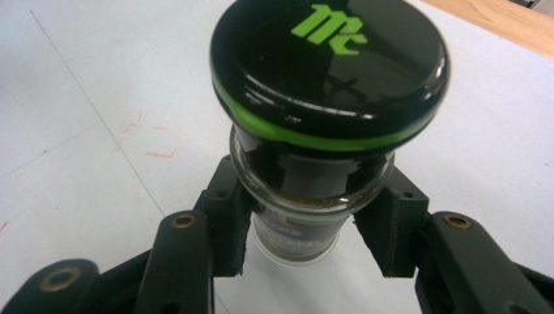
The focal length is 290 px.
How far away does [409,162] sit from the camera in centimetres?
18.2

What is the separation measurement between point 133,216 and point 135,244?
0.017 m

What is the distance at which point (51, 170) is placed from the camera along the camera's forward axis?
0.190 meters

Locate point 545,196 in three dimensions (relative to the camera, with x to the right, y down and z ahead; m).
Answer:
(0.158, 0.024, 0.166)

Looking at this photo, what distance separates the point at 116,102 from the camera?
0.220 meters

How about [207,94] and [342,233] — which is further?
[207,94]

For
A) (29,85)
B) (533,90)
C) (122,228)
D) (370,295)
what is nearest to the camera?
(370,295)

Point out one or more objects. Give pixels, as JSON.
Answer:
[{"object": "small glass spice jar", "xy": [307, 216]}, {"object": "black cap", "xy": [331, 64]}]

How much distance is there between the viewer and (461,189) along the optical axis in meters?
0.171

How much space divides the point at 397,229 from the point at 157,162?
0.536 ft

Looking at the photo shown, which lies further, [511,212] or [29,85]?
[29,85]

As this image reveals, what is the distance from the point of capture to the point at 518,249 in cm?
15.2

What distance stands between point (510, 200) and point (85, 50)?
13.62 inches

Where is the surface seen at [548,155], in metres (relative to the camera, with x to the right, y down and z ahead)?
(0.174, -0.001, 0.180)

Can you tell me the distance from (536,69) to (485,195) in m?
0.128

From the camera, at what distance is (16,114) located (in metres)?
0.218

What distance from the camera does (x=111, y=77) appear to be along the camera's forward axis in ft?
0.771

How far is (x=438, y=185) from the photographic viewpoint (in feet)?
0.569
